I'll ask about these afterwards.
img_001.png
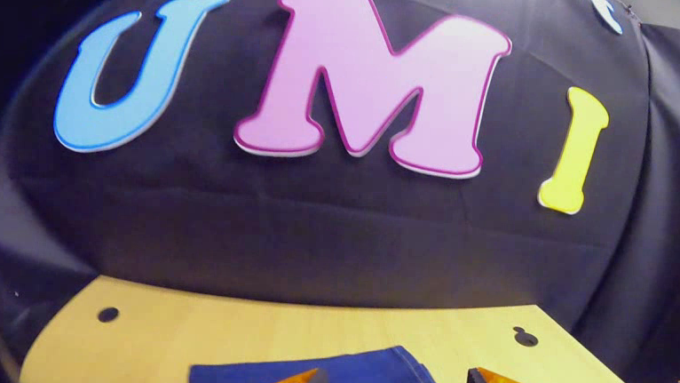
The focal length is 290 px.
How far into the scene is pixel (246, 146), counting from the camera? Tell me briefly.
Roughly 37.4 centimetres.
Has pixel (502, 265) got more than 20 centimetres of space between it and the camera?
Yes
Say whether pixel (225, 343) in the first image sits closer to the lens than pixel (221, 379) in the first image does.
No
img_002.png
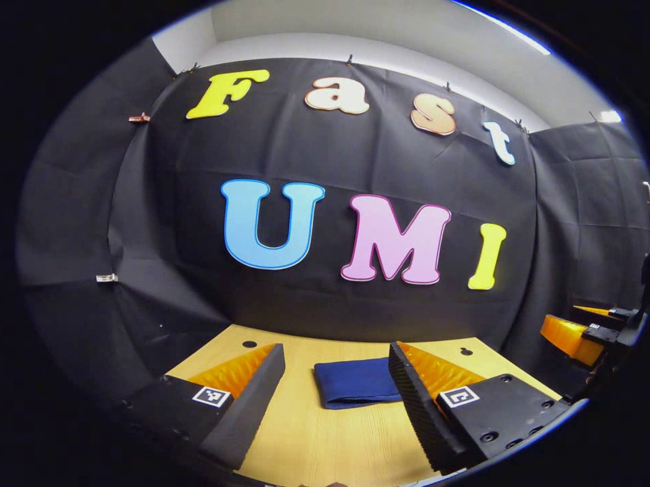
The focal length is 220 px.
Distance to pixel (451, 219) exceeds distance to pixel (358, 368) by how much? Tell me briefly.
by 12.5 centimetres
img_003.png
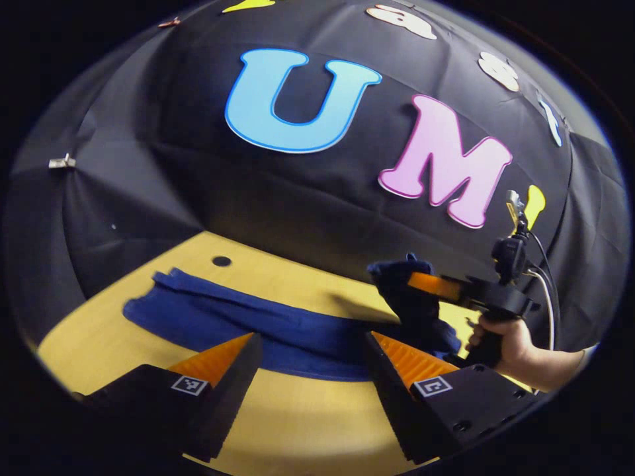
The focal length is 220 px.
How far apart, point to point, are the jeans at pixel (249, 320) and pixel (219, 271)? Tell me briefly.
The distance is about 18.3 centimetres.
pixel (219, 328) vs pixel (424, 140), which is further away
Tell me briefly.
I think pixel (424, 140).
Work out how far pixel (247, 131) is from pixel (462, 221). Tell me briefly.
Straight line: 57.9 centimetres.
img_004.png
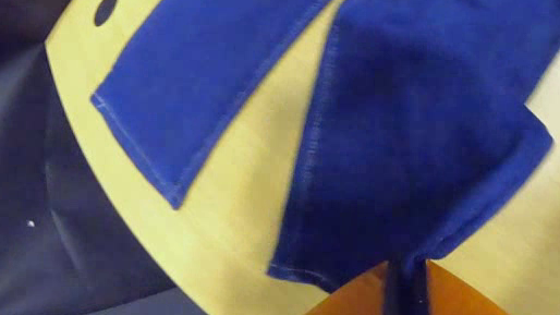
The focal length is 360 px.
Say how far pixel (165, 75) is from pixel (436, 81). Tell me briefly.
They're about 24.8 centimetres apart.
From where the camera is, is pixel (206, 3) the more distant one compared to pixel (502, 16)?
Yes
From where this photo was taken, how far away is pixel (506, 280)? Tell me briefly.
Approximately 19.5 centimetres.
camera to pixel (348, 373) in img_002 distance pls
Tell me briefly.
About 53.4 centimetres.
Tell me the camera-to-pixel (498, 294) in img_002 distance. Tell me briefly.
72.6 centimetres.
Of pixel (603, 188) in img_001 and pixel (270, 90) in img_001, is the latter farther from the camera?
No
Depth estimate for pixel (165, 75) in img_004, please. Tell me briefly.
32.1 centimetres.
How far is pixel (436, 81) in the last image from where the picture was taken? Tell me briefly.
It's 21.3 centimetres away.
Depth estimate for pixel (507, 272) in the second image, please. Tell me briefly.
It's 71.4 centimetres away.
